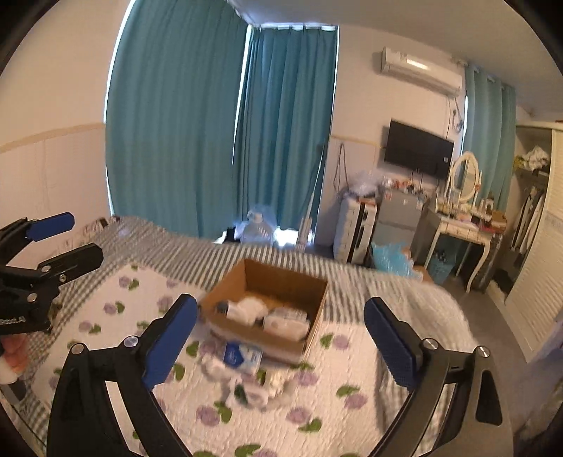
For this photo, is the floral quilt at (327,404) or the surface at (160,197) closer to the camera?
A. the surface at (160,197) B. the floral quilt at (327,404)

B

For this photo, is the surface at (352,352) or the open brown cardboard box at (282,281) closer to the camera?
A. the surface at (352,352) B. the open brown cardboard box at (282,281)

A

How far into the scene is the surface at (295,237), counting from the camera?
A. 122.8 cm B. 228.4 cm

B

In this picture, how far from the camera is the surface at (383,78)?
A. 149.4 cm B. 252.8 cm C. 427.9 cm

A

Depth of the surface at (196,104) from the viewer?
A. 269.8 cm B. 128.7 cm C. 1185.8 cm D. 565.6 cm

B

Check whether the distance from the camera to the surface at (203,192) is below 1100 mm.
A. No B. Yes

A

